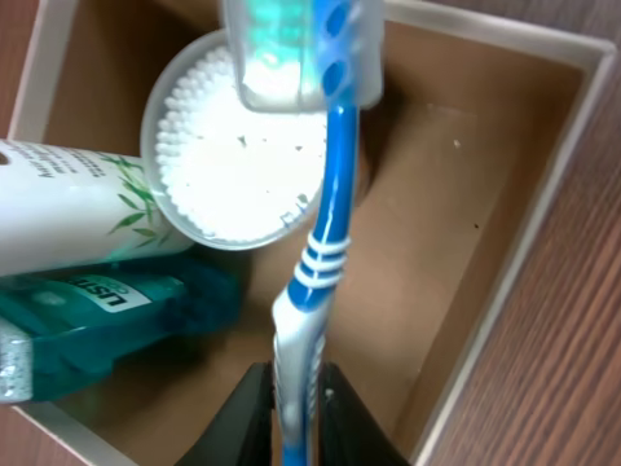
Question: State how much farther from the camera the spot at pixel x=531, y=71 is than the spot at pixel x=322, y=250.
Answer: 40 millimetres

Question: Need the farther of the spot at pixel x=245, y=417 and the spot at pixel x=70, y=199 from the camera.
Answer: the spot at pixel x=70, y=199

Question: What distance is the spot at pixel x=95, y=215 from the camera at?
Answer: 146 millimetres

